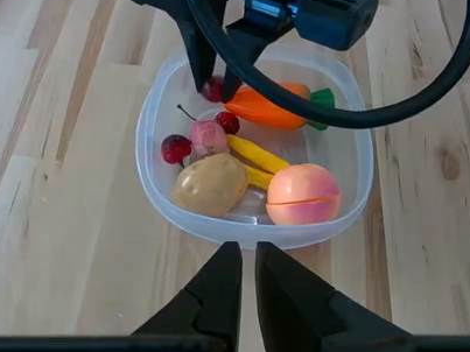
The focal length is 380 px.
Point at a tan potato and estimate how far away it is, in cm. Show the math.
Pixel: (210, 185)
Opposite edges: (197, 212), (226, 153)
Span in the image = √((226 - 197)² + (212 - 153)²) = 66 px
Physical span ≈ 4.8 cm
Distance = focal length · physical span / span in the image = 380 · 4.8 / 66 = 27.6 cm
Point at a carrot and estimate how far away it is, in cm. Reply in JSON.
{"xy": [248, 105], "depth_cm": 30.9}
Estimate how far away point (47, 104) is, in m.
0.339
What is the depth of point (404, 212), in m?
0.314
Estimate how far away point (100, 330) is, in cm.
26.0
